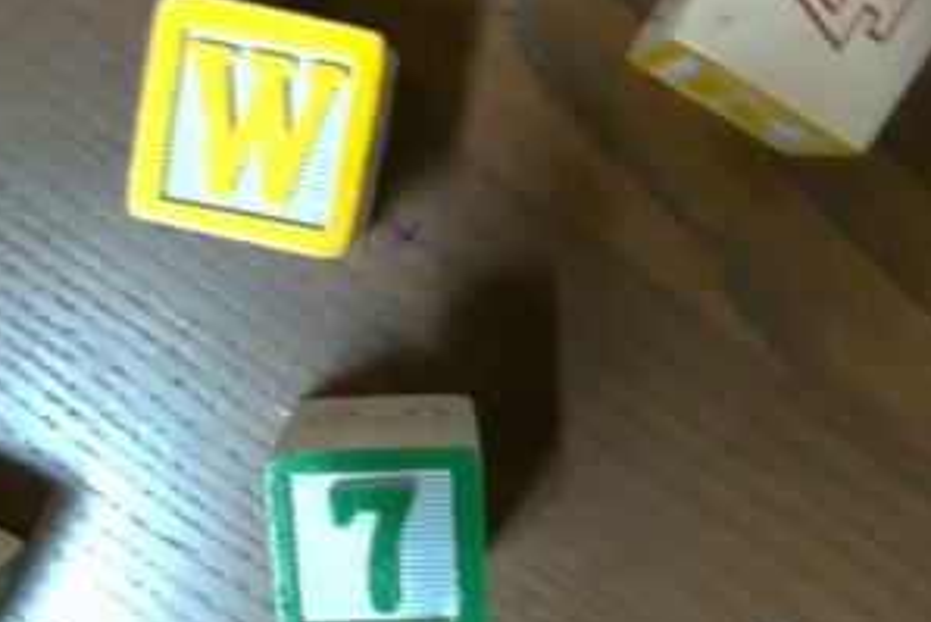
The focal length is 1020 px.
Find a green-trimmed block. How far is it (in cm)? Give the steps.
Pixel: (376, 467)
Edges: (273, 528), (482, 522)
Apparent size = sqrt((482 - 273)^2 + (528 - 522)^2) = 209 px
Actual size: about 2.8 cm
Distance from the camera = focal length * actual size / apparent size = 1020 * 2.8 / 209 = 13.7 cm
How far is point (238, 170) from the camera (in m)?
0.131
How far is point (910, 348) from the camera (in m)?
0.160
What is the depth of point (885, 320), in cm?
16.0
